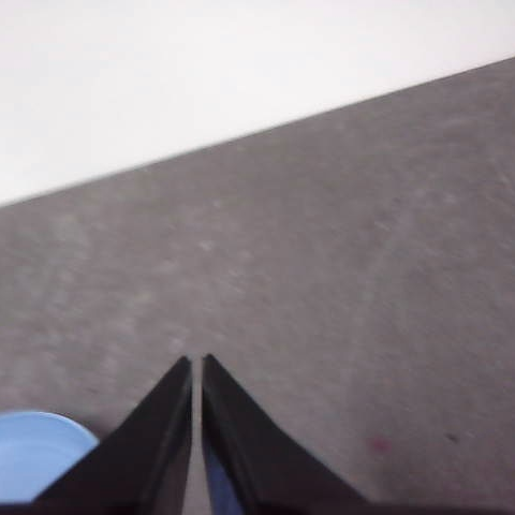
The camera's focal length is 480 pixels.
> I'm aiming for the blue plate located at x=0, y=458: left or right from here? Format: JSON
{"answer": "left"}
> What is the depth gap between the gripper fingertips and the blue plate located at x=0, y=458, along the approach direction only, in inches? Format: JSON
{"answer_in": 6.1}
